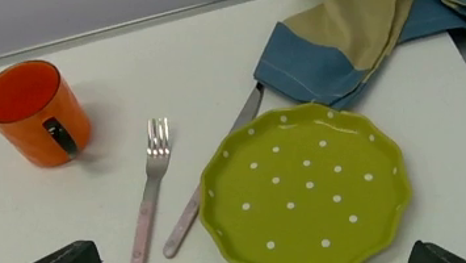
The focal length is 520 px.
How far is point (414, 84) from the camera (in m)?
0.546
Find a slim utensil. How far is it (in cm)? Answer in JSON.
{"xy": [187, 221], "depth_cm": 49.8}
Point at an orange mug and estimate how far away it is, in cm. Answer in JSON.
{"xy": [34, 113], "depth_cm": 50.5}
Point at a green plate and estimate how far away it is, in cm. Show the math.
Pixel: (305, 195)
Edge pixels: (200, 193), (410, 193)
Size in pixels = 410 - 200 = 210 px
Actual size ≈ 19.2 cm
Distance = focal length · actual size / size in pixels = 520 · 19.2 / 210 = 47.5 cm
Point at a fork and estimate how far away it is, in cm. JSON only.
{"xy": [145, 224], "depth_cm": 50.4}
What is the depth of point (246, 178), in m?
0.508
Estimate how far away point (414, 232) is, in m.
0.454
